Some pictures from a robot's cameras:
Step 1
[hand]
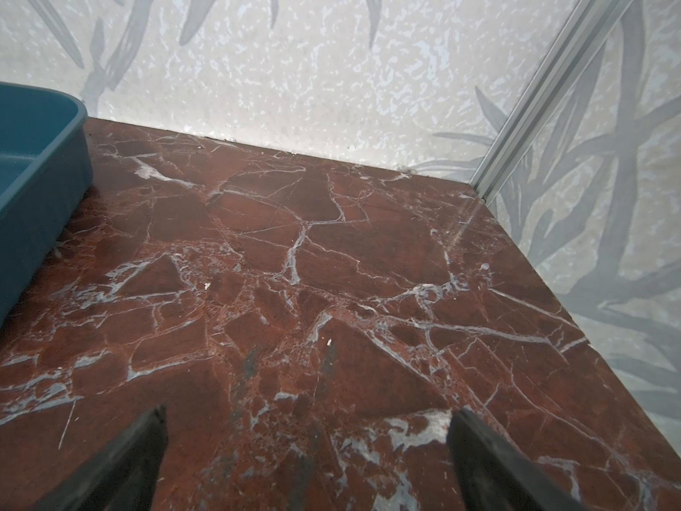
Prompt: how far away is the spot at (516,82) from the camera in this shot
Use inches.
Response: 17.2 inches

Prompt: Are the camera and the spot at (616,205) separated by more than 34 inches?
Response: no

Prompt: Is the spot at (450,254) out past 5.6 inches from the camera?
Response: yes

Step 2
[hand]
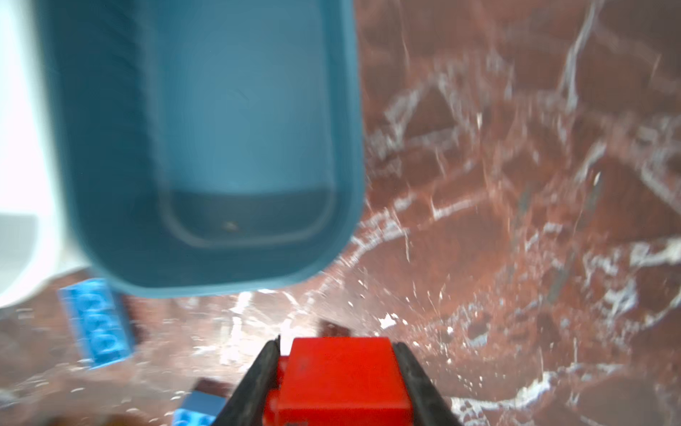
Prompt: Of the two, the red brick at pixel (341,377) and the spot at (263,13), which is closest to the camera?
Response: the red brick at pixel (341,377)

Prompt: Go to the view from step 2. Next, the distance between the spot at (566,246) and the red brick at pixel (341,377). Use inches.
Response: 8.7 inches

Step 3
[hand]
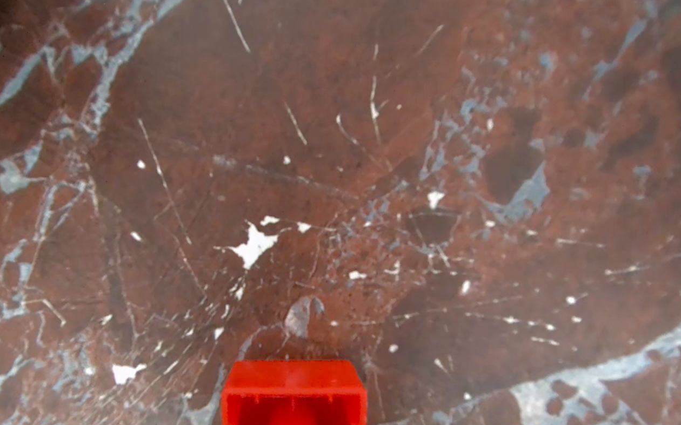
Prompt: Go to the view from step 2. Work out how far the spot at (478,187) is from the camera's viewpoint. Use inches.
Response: 7.7 inches

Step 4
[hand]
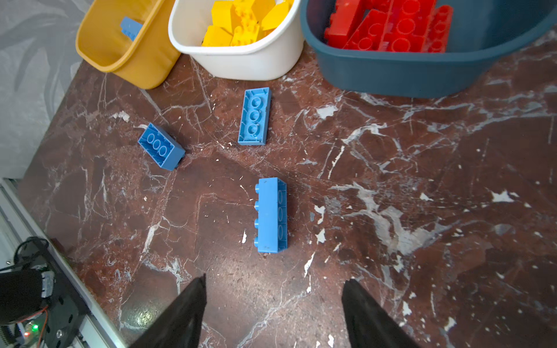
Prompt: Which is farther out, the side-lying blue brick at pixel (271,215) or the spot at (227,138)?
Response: the spot at (227,138)

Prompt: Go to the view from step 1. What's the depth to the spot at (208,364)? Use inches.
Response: 6.8 inches

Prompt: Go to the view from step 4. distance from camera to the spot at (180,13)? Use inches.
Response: 9.4 inches

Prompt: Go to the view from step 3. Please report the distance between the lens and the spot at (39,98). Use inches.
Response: 3.7 inches

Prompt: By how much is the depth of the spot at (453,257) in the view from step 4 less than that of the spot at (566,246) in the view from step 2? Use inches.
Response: 1.8 inches

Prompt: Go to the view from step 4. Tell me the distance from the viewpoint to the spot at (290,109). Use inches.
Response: 9.1 inches

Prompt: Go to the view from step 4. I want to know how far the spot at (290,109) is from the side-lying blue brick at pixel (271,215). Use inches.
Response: 4.7 inches

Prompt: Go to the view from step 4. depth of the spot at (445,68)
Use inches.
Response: 5.2 inches

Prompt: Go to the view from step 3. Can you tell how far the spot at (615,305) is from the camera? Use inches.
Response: 4.5 inches

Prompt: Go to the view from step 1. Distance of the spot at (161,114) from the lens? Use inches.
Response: 15.1 inches

